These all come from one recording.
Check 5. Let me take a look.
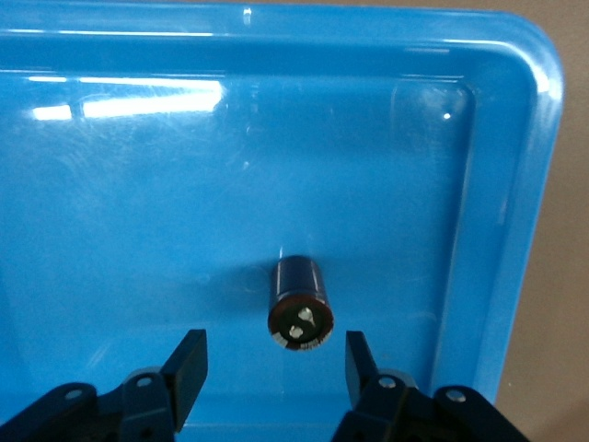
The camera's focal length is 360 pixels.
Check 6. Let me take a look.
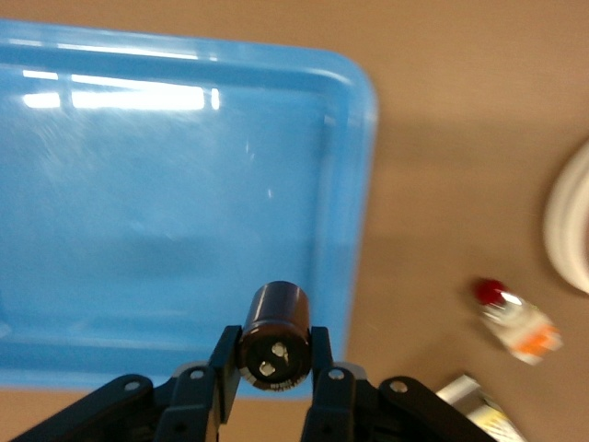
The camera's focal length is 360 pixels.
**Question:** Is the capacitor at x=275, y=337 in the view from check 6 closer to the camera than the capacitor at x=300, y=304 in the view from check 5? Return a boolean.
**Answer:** True

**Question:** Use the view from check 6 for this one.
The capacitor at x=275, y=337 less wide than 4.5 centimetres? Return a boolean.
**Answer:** True

